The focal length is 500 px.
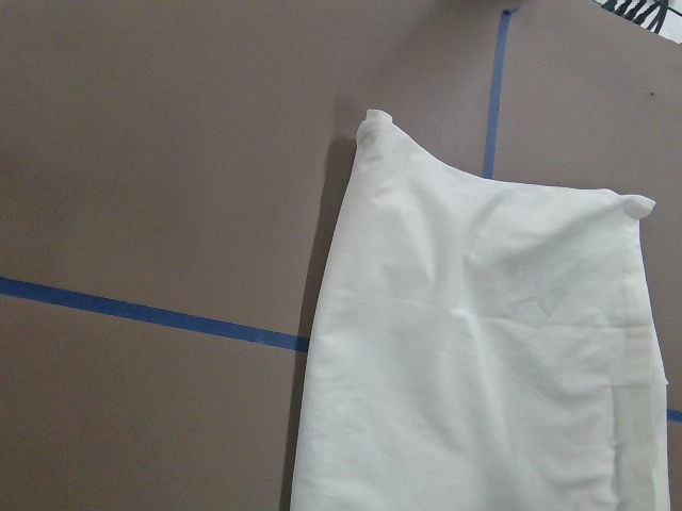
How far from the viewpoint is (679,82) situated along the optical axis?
0.534m

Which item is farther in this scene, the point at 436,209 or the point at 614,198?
the point at 614,198

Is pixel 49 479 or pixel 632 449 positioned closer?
pixel 49 479

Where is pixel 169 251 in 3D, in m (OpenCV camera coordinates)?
(-0.115, -0.004, 0.334)

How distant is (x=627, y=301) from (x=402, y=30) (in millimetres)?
314

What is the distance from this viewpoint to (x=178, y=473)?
0.309m

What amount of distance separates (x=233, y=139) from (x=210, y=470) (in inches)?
8.93

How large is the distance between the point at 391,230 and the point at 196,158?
154 millimetres

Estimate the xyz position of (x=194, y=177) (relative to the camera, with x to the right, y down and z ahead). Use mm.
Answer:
(-103, -57, 349)

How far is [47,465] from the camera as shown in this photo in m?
0.288

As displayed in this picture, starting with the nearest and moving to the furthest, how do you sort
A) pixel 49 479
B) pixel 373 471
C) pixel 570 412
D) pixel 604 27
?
1. pixel 49 479
2. pixel 373 471
3. pixel 570 412
4. pixel 604 27

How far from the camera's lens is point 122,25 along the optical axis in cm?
35.3

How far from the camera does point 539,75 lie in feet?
1.546

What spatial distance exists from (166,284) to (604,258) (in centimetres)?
37.6

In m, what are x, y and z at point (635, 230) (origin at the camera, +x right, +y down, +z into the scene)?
(0.279, -0.027, 0.470)

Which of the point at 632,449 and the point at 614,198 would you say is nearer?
the point at 632,449

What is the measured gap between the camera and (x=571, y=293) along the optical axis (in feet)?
1.406

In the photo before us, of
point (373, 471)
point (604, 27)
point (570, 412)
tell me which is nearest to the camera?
point (373, 471)

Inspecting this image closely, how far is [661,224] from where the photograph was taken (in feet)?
1.589

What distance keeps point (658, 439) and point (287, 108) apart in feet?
1.365

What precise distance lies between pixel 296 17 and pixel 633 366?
0.411 metres

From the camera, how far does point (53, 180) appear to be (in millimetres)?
320

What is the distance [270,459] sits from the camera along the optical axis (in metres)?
0.328
